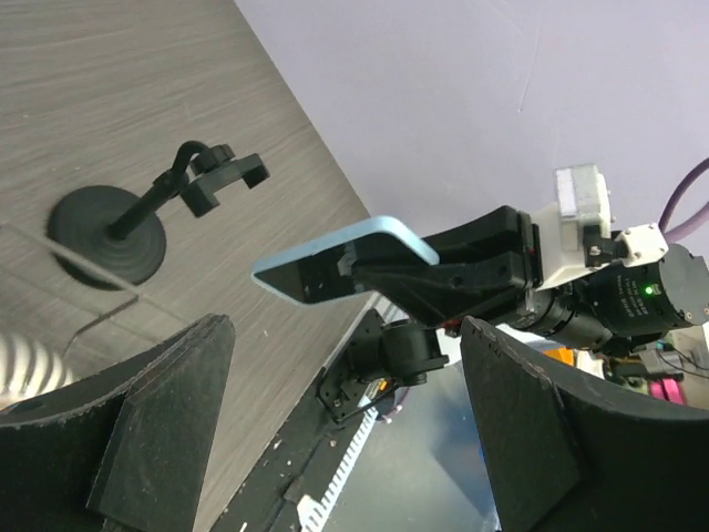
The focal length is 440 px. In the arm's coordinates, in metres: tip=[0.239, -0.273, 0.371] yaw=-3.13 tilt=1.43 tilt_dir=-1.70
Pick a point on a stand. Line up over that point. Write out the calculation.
Stand: at (112, 226)
Going straight down, the gripper lands at: (48, 429)
Error right in the picture: about -0.008 m, ignoring height (the point only appears right of the landing spot because of the viewpoint)
Error up in the picture: about 0.184 m
Picture right, in the arm's axes = (cos(yaw), sin(yaw)) = (cos(-3.13), sin(-3.13)) = (-1.000, -0.012)
Picture up, in the arm's axes = (-sin(yaw), cos(yaw)) = (0.012, -1.000)
Move = error right * picture right + error up * picture up = -0.008 * (-1.000, -0.012) + 0.184 * (0.012, -1.000) = (0.010, -0.184) m
Target = tip + move = (0.239, -0.273) + (0.010, -0.184) = (0.249, -0.457) m
Length of the move = sqrt(0.010^2 + (-0.184)^2) = 0.184 m
Lined up to begin with (within 0.02 m)? 0.184 >= 0.02, so no
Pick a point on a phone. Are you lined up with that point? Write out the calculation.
Phone: at (311, 274)
Going straight down, the gripper lands at: (48, 429)
Error right in the picture: about 0.098 m
Error up in the picture: about 0.105 m
Picture right, in the arm's axes = (cos(yaw), sin(yaw)) = (cos(-3.13), sin(-3.13)) = (-1.000, -0.012)
Picture up, in the arm's axes = (-sin(yaw), cos(yaw)) = (0.012, -1.000)
Move = error right * picture right + error up * picture up = 0.098 * (-1.000, -0.012) + 0.105 * (0.012, -1.000) = (-0.097, -0.106) m
Target = tip + move = (0.239, -0.273) + (-0.097, -0.106) = (0.142, -0.379) m
Length of the move = sqrt((-0.097)^2 + (-0.106)^2) = 0.144 m
Lined up (within 0.02 m)? 0.144 >= 0.02, so no
